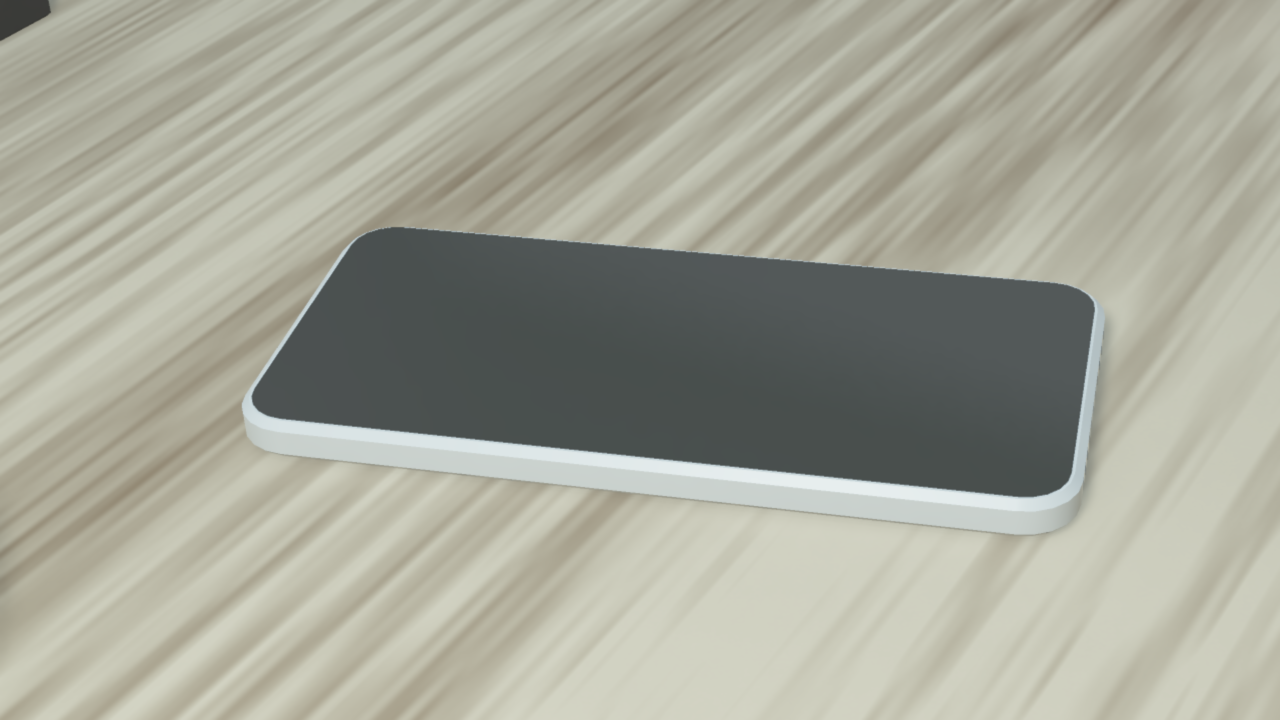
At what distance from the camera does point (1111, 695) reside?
0.362 m

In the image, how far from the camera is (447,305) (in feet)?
1.488

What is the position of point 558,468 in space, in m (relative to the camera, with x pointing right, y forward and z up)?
(-0.015, 0.411, -0.020)

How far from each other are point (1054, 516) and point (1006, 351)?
47mm

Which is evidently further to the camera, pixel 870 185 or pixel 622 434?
pixel 870 185

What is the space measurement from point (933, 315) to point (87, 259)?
183mm

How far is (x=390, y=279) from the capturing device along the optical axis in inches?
18.22

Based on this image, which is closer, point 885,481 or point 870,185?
point 885,481

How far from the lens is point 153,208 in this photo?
20.04 inches

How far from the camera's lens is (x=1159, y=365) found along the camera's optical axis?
1.442ft

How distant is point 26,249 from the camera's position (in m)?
0.496

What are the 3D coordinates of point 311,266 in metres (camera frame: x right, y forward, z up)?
(-0.070, 0.485, 0.020)

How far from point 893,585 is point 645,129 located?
0.175m

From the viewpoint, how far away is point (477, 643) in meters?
0.379

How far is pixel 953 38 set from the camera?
564 millimetres

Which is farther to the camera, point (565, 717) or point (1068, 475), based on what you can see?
point (1068, 475)

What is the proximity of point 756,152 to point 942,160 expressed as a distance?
0.042m
